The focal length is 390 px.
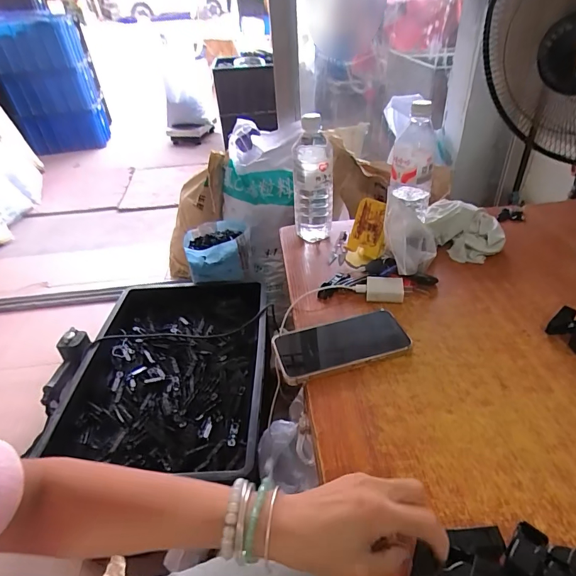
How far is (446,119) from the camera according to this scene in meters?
1.591

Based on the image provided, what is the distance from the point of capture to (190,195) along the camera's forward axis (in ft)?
4.782

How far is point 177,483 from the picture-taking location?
1.026 feet

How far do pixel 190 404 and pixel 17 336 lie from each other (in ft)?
3.728

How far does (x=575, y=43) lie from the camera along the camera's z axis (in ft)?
1.983

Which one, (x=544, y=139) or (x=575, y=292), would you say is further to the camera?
(x=544, y=139)

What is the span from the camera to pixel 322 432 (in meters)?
0.409

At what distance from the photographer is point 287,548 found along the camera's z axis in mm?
273

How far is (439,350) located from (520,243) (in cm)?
35.0

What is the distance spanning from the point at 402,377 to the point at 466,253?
304 mm

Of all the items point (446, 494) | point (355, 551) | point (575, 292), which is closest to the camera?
point (355, 551)

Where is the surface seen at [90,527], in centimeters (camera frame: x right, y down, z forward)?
(-14.2, 17.2, 28.5)

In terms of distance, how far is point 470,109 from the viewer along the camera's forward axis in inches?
57.78

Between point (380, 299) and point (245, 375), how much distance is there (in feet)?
1.497

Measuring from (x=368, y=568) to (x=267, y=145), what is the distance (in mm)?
1276

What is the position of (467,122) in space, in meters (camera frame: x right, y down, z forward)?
(0.697, -0.642, 1.517)

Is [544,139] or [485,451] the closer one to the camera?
[485,451]

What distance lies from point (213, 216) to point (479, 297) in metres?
1.049

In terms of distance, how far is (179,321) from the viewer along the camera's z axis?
1101mm

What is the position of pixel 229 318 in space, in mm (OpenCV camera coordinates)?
(-160, 85, 1097)

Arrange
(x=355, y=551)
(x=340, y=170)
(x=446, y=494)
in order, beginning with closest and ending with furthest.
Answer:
(x=355, y=551) → (x=446, y=494) → (x=340, y=170)

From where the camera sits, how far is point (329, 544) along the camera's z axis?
26.7 cm

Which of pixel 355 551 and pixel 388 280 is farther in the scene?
pixel 388 280
